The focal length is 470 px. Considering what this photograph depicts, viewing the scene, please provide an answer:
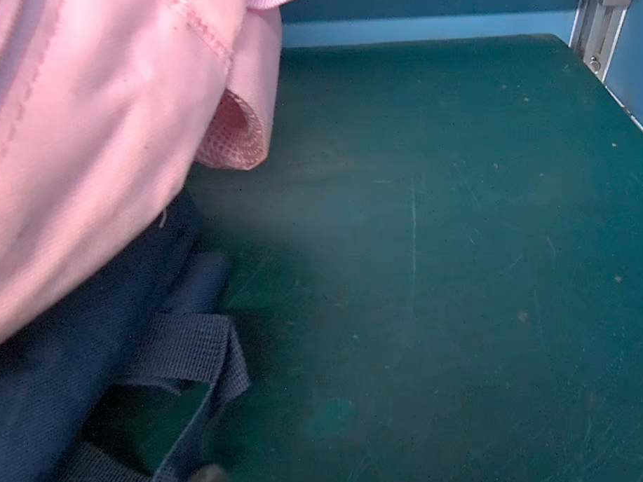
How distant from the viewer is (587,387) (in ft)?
0.627

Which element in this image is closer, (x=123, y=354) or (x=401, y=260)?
(x=123, y=354)

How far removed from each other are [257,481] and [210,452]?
0.075 feet

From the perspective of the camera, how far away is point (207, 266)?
25.1 centimetres

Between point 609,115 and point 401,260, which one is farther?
point 609,115

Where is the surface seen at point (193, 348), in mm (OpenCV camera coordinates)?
(-49, 41, 211)

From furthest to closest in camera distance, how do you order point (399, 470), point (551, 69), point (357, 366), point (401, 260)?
1. point (551, 69)
2. point (401, 260)
3. point (357, 366)
4. point (399, 470)

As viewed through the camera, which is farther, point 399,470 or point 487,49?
point 487,49

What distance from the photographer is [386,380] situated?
0.208 metres

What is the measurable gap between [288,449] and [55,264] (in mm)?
104

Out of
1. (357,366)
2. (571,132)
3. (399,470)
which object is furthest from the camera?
(571,132)

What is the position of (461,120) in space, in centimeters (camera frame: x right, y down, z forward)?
(10.5, -8.4, 33.9)

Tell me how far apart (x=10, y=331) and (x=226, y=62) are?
0.102m

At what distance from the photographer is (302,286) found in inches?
9.78

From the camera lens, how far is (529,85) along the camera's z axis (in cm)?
36.7

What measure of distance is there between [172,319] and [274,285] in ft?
0.165

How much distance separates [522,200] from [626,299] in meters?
0.085

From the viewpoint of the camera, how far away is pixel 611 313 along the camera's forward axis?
213 mm

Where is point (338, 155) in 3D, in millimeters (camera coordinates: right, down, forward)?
(14, -54, 321)

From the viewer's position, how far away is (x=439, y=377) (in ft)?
0.674

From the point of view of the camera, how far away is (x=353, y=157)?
31.8cm

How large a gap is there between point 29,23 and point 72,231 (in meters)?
0.048

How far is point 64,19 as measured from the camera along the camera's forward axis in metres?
0.140
